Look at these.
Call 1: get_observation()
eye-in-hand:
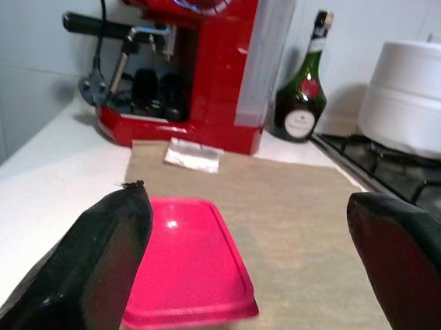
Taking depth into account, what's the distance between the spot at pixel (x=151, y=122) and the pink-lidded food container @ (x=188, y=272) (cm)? About 33cm, straight-line.
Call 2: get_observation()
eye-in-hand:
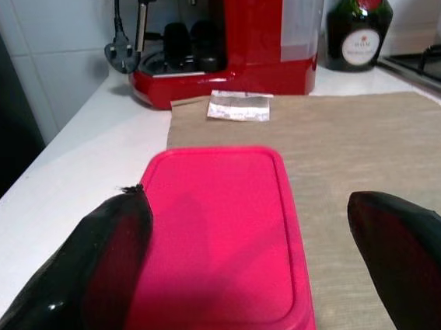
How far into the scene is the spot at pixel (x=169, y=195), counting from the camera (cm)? That's 14cm.
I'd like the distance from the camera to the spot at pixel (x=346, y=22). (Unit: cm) I'd estimate 49cm.
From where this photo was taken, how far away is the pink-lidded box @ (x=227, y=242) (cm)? It's roughly 11cm from the lens.
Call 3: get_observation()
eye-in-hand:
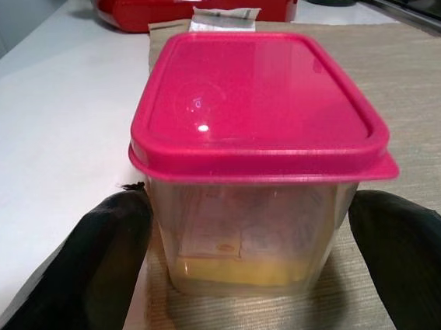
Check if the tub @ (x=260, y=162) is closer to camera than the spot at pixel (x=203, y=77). Yes.
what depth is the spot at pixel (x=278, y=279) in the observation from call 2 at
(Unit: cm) It's 10cm away.
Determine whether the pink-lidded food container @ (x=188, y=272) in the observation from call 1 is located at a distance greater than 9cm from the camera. Yes.
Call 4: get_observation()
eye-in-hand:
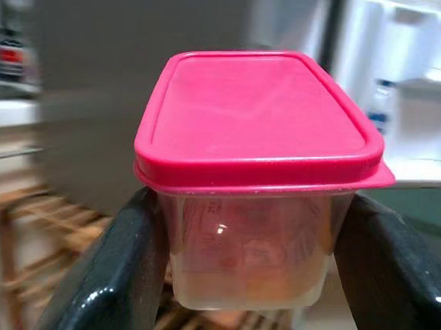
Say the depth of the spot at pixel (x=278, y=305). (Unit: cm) 11cm.
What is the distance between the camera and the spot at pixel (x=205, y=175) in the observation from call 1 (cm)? Looks like 41cm.
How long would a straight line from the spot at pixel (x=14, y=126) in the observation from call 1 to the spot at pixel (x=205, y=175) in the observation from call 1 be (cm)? Around 45cm.
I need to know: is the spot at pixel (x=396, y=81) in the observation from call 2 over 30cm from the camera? Yes.
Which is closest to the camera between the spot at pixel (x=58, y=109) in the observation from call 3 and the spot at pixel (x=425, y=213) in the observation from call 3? The spot at pixel (x=425, y=213) in the observation from call 3, by the look of it.
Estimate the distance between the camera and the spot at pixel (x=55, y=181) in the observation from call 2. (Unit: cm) Around 28cm.
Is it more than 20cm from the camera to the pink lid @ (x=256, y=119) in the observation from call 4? No.
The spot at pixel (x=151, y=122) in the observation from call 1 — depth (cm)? Roughly 45cm from the viewpoint.
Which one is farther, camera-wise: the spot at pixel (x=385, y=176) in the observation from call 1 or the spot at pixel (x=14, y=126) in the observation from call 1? The spot at pixel (x=14, y=126) in the observation from call 1 is further.
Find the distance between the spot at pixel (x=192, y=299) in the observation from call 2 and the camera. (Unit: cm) It's roughly 9cm from the lens.
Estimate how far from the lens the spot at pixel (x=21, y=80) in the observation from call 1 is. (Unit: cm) I'd say 59cm.
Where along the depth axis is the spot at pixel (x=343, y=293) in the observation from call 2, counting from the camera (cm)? Looks like 17cm.
